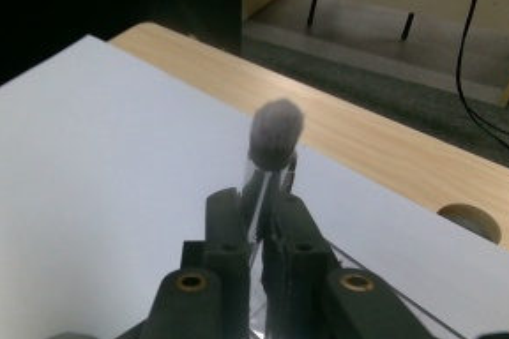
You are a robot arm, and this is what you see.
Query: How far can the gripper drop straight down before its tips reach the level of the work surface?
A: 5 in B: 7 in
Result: B
